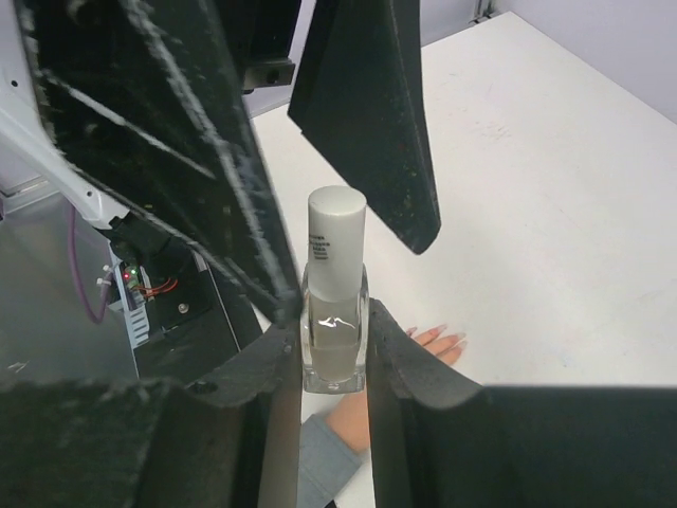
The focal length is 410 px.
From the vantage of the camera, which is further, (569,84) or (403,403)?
(569,84)

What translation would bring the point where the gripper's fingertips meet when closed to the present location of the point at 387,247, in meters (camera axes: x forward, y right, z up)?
(0.434, 0.069, 0.035)

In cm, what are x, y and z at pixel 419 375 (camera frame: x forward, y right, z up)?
(8.1, 1.6, -2.3)

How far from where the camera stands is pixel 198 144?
91mm

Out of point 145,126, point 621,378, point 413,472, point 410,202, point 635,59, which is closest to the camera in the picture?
point 413,472

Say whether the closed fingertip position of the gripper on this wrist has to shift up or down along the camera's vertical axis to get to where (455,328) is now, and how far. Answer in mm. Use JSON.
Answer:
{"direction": "down", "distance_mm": 68}

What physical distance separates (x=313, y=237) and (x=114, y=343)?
544 millimetres

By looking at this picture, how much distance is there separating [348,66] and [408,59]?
22mm

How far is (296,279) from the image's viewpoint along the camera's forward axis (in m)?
0.094

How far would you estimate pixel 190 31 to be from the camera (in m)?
0.078

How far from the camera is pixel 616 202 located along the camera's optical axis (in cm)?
57.8

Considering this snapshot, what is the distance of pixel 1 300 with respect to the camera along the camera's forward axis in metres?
0.609

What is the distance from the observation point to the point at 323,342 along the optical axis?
0.407 feet

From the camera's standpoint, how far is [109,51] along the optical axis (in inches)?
3.77

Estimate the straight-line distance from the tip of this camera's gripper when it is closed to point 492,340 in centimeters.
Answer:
40.4

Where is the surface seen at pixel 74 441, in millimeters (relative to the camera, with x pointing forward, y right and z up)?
(32, -20, -14)

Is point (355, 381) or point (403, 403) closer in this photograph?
point (403, 403)

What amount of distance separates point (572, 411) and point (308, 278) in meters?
0.092

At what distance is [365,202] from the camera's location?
0.107 m

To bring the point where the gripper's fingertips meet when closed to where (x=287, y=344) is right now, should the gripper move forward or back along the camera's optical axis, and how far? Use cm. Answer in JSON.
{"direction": "back", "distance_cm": 4.9}

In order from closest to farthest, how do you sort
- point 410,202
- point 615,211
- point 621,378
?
point 410,202 → point 621,378 → point 615,211

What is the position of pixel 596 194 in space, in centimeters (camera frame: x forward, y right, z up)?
(59.0, 37.0, 9.4)

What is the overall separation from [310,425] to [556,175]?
1.646 ft

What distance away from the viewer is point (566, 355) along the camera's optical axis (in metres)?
0.481

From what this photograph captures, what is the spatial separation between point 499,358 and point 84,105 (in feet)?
1.598

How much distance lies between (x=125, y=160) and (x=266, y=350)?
0.204 feet

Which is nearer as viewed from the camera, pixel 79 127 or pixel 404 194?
pixel 79 127
